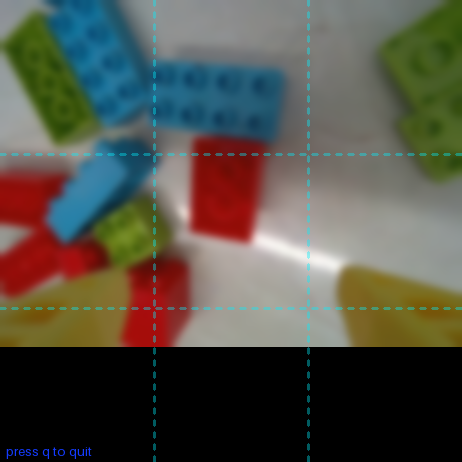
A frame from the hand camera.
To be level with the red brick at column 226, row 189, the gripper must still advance 1.9 inches.
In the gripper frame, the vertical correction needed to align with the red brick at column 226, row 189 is 0.3 inches up.
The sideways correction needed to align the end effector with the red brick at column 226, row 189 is 0.1 inches left.
